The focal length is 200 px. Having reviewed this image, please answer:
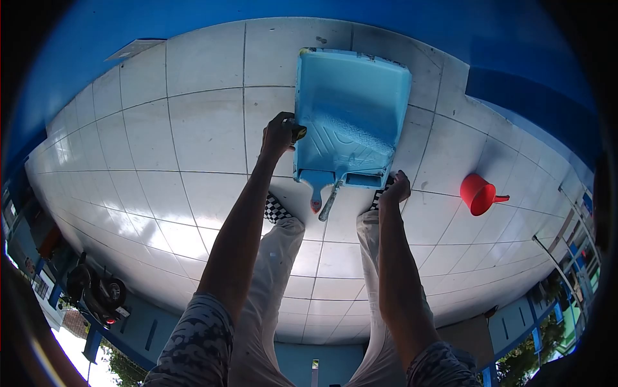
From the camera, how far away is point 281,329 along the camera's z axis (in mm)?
1705

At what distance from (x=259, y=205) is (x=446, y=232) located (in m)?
0.913

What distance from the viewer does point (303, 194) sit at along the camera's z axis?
2.483ft

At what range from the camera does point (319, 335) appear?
1.862m

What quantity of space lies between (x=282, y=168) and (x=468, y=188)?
0.788 meters

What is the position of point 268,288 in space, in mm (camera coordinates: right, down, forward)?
(-101, 229, 483)

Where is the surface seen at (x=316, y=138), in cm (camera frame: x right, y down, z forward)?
(2.8, -18.1, 55.5)

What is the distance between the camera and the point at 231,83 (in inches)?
19.24

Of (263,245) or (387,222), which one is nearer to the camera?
(387,222)

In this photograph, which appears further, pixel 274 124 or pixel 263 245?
pixel 263 245

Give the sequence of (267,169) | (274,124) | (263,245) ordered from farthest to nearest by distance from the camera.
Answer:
1. (263,245)
2. (274,124)
3. (267,169)

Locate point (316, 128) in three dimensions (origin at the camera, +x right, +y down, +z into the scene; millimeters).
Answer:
(28, -209, 538)

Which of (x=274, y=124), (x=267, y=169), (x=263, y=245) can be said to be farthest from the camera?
(x=263, y=245)

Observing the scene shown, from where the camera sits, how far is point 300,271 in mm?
1033

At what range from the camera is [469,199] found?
0.658 meters

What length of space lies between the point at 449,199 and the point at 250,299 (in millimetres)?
824

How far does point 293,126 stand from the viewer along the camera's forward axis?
46.9cm

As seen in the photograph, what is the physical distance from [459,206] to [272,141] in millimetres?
826

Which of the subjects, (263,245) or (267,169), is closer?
(267,169)

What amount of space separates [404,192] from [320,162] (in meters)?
0.264

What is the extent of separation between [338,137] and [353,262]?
2.060 feet

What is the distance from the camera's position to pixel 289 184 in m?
0.721

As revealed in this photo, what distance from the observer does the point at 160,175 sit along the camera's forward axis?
0.692 m
